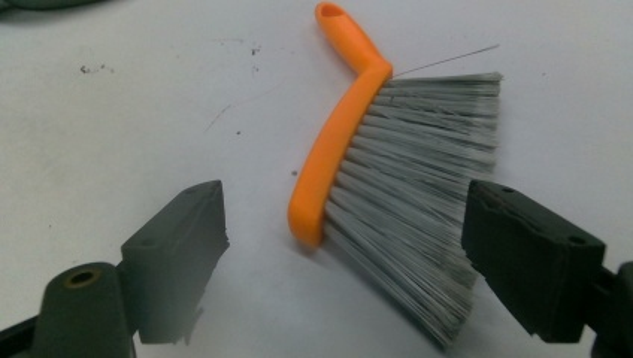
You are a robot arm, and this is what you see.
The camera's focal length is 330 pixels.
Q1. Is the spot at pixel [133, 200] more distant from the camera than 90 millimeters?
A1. yes

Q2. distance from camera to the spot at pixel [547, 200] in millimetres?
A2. roughly 142 millimeters

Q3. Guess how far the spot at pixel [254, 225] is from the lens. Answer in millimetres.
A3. roughly 146 millimeters

